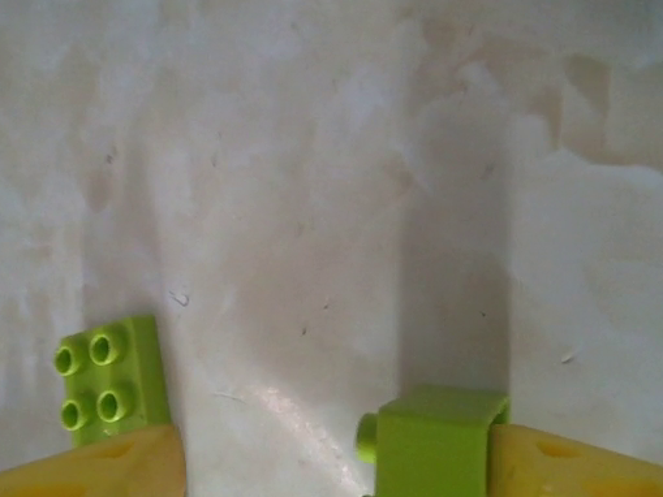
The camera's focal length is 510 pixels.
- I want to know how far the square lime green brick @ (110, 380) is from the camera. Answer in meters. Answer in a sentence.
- Seen from the camera, the square lime green brick @ (110, 380) lies at a depth of 0.148 metres.
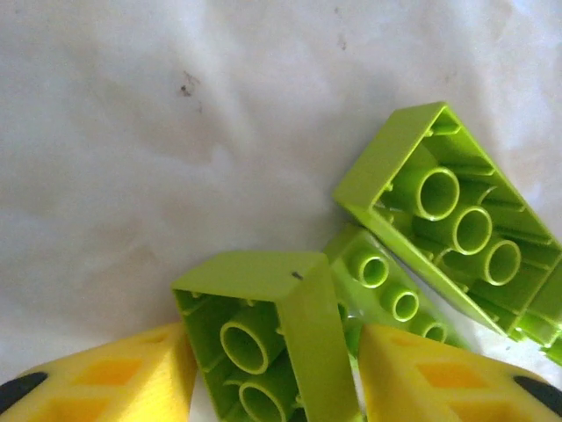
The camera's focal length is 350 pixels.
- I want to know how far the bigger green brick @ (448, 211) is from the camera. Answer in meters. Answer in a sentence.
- Seen from the camera, the bigger green brick @ (448, 211) lies at a depth of 0.086 metres.
